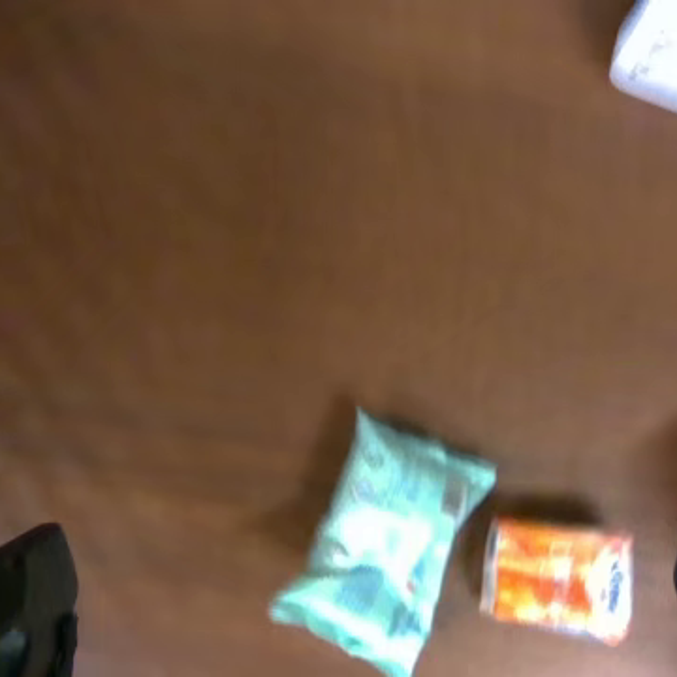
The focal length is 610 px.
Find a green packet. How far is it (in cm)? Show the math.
Pixel: (363, 595)
Opposite edges: (339, 644), (430, 440)
Size in pixels = √((430 − 339)² + (644 − 440)²) = 223 px
Actual size ≈ 12.0 cm
Distance from the camera = focal length × actual size ÷ size in pixels = 610 × 12.0 ÷ 223 = 32.8 cm
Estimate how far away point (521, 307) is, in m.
0.372
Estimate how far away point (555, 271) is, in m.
0.375
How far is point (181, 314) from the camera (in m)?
0.361
